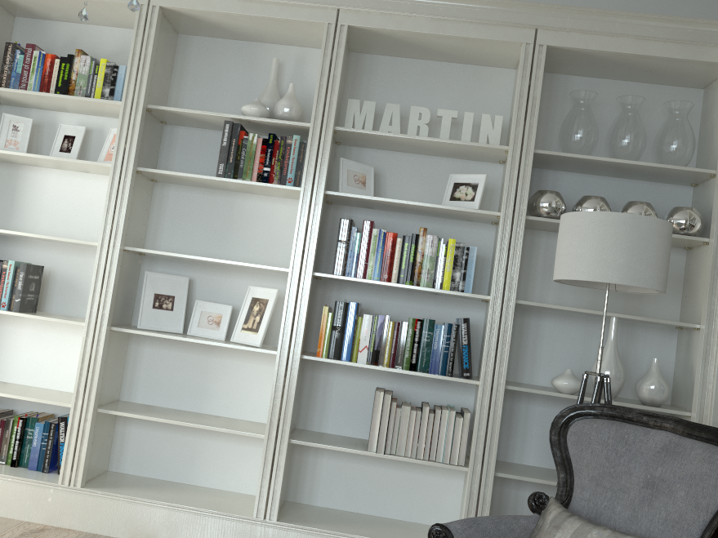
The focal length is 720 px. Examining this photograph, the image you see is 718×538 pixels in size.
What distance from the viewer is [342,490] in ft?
12.5

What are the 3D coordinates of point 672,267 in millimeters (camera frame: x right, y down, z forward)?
(1610, -9, 3764)

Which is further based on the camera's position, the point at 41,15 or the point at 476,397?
the point at 41,15

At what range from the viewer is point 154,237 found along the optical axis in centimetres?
395

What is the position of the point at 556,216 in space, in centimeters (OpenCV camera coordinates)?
(95, -25, 351)

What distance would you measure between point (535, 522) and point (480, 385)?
0.89 m

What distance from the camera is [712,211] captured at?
135 inches

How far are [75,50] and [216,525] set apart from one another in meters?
2.70

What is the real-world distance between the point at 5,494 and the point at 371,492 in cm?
181

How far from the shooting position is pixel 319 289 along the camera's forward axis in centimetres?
387

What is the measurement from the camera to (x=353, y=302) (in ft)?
11.7

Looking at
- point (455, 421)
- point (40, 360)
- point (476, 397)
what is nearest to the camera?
point (455, 421)

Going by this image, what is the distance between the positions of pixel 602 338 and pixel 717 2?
83.6 inches

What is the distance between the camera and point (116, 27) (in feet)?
13.3

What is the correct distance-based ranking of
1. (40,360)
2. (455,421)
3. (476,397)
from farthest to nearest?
(40,360) > (476,397) > (455,421)

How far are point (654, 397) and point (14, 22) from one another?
396cm

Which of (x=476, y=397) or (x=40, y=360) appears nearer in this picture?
(x=476, y=397)

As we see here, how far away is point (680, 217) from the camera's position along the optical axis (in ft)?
11.3

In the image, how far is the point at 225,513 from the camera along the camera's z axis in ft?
11.3

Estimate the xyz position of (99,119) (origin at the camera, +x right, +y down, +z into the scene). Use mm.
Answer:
(-1458, -839, 4014)

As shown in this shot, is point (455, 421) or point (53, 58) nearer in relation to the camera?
point (455, 421)

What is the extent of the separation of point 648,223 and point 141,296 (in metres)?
2.44

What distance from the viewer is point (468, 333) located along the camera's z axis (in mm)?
3509
